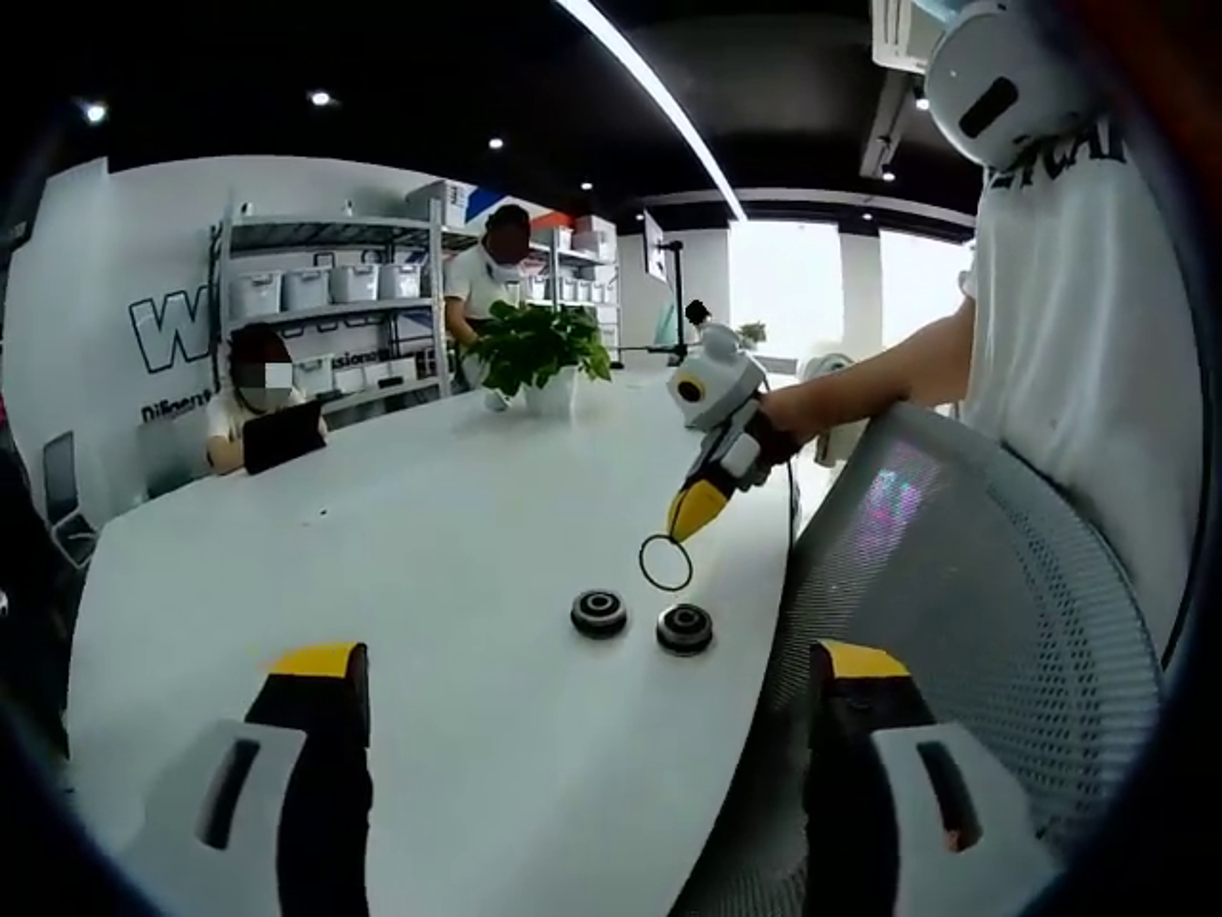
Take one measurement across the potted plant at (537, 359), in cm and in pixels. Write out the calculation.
True span: about 34.0 cm
Opposite edges: (475, 354), (610, 366)
Span in pixels = sqrt((610 - 475)^2 + (366 - 354)^2) = 136 px
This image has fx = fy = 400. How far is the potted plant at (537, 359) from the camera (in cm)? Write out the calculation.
Depth = focal length * true span / span in pixels = 400 * 34.0 / 136 = 100.0 cm
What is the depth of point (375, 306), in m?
2.007
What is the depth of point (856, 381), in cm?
33.0
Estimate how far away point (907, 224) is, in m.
3.625
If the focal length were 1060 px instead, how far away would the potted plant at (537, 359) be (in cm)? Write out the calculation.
Depth = focal length * true span / span in pixels = 1060 * 34.0 / 136 = 265.0 cm
